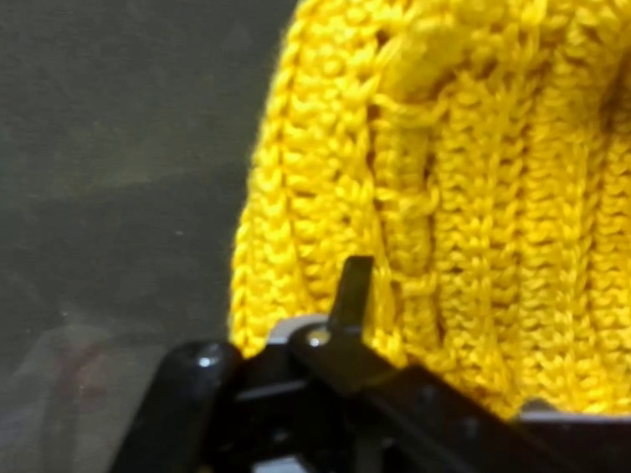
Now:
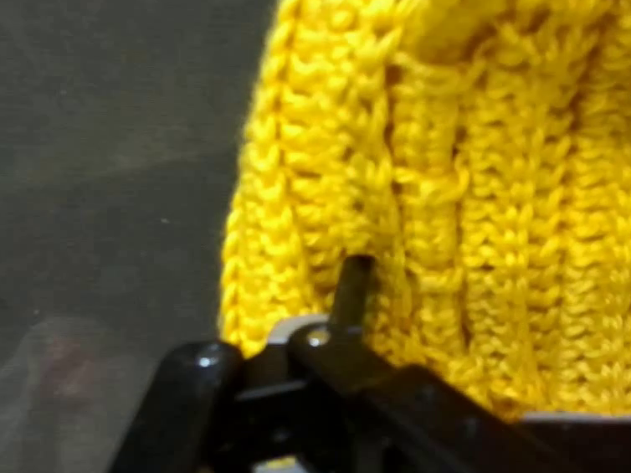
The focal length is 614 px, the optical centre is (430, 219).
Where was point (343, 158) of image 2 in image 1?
[333, 180]
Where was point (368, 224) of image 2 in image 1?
[355, 236]
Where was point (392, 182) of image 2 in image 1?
[373, 199]
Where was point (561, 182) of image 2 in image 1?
[515, 196]
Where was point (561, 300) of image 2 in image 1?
[518, 297]
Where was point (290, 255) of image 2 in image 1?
[288, 264]
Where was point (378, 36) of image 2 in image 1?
[361, 81]
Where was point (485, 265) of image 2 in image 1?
[455, 268]
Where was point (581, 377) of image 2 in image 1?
[538, 365]
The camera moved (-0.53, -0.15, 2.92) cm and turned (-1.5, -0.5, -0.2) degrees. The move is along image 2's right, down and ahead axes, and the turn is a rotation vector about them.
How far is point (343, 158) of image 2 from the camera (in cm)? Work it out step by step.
Match in image 1: (333, 180)
Lens distortion: small
Without the rotation = (333, 180) rotated by (1.5, 0.5, 0.2) degrees = (338, 164)
Disparity in y = 164 - 158 = 6 px, too small to triangulate
Estimated depth ≈ 14.1 cm
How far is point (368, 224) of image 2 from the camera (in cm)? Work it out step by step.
Match in image 1: (355, 236)
Lens distortion: small
Without the rotation = (355, 236) rotated by (1.5, 0.5, 0.2) degrees = (360, 220)
Disparity in x = 360 - 368 = -8 px, too small to triangulate
Estimated depth ≈ 14.7 cm
